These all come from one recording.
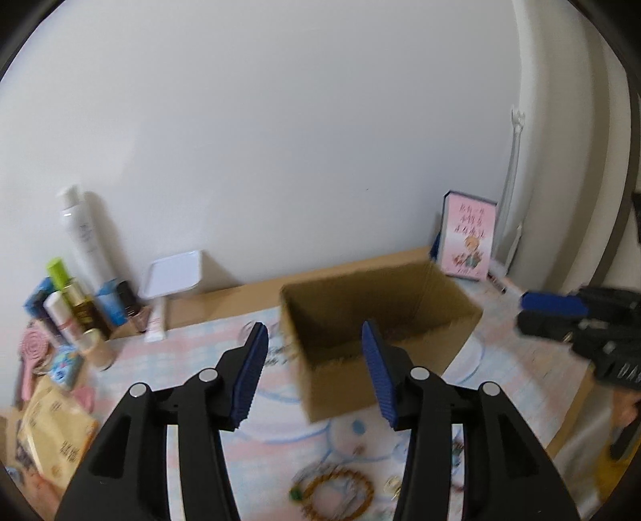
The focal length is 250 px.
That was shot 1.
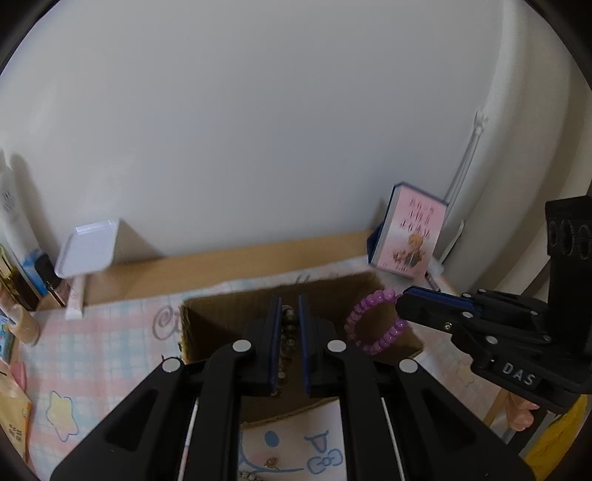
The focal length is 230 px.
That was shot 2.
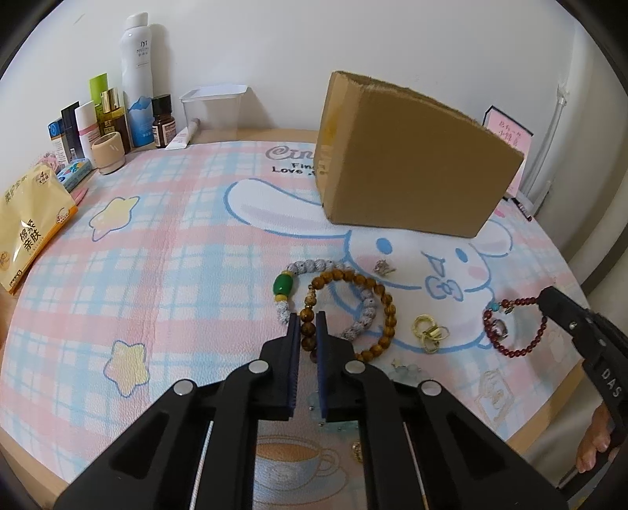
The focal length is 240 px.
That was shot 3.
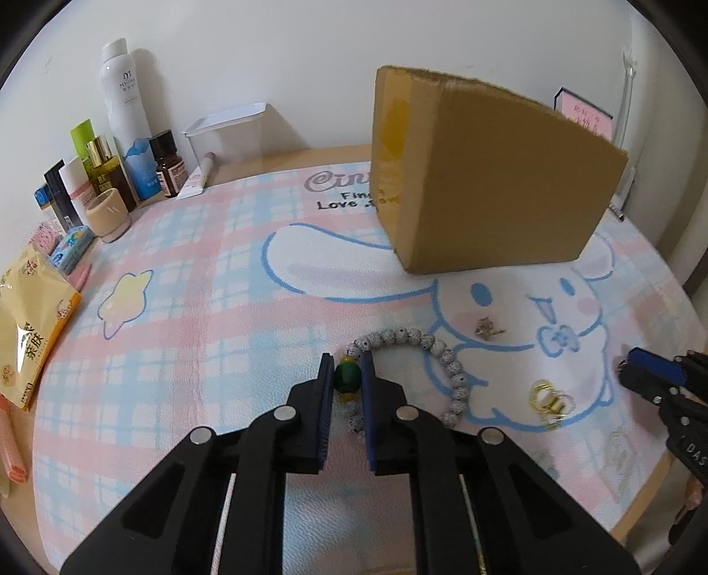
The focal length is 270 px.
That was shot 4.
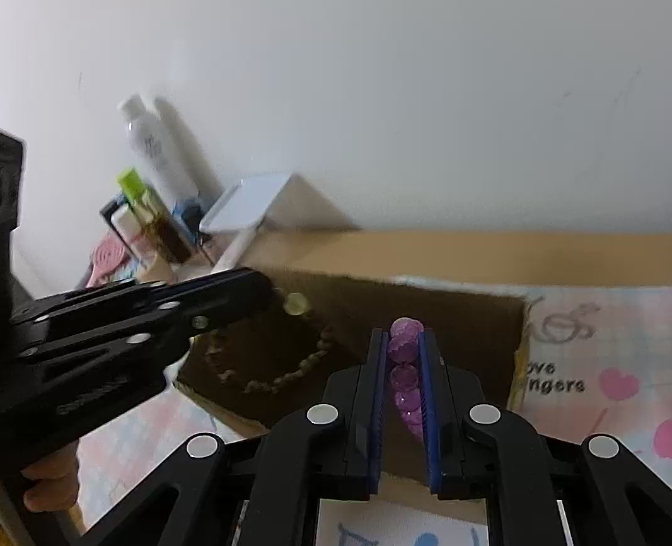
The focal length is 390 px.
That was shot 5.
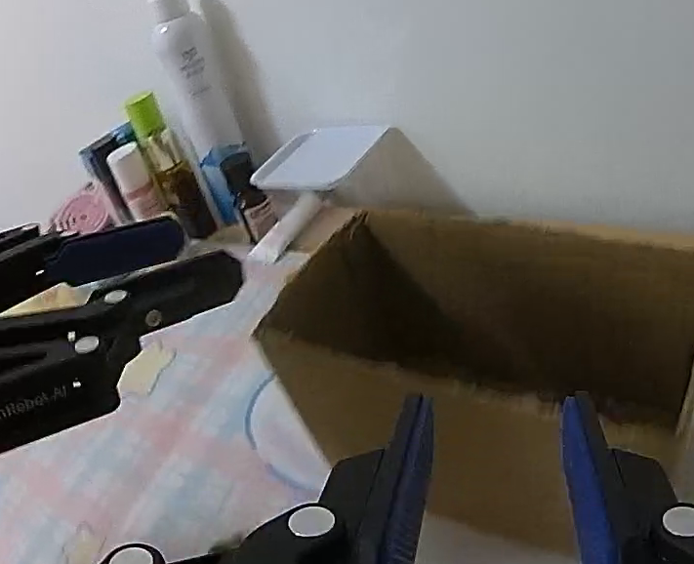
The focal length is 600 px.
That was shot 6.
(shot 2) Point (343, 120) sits 30.3 cm from the camera.
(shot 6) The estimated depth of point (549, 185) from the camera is 45.0 cm.
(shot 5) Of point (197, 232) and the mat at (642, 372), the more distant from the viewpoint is point (197, 232).
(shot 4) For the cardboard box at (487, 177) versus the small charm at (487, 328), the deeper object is the small charm.
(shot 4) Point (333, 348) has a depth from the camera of 13.8 cm.
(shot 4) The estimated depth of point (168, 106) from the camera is 23.1 cm.
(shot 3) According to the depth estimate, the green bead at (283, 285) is 15.1 cm from the camera.
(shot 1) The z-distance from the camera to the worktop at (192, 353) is 28.5 cm.
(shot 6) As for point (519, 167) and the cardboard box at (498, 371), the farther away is point (519, 167).
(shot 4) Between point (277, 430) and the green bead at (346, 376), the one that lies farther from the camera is the green bead at (346, 376).
